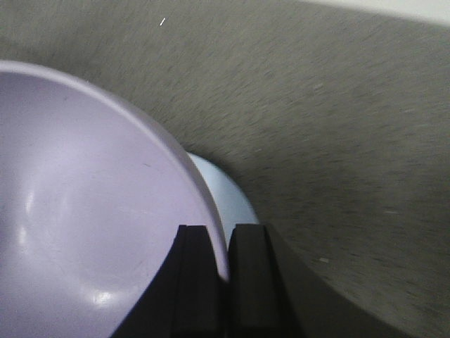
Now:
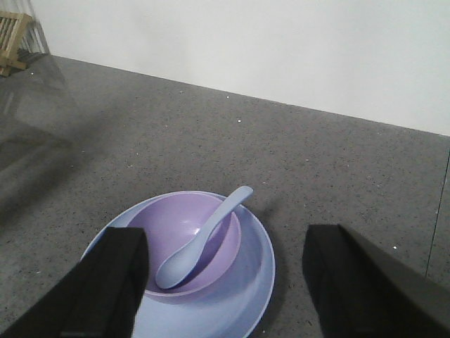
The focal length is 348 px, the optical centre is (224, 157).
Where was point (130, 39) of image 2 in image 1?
out of view
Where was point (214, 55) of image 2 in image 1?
out of view
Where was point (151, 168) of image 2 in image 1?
hidden
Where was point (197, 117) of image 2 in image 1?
[174, 17]
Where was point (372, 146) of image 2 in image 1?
[428, 58]
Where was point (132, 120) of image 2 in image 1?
[86, 25]
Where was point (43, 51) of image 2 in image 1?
out of view
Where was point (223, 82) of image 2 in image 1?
out of view
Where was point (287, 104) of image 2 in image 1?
out of view
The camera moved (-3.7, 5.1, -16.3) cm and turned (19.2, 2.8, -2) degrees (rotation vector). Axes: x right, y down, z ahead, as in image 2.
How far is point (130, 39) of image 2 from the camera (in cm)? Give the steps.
Match in image 1: out of view, so can't triangulate
Estimated depth ≈ 80.5 cm
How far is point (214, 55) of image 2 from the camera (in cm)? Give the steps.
Match in image 1: out of view, so can't triangulate
Estimated depth ≈ 70.5 cm
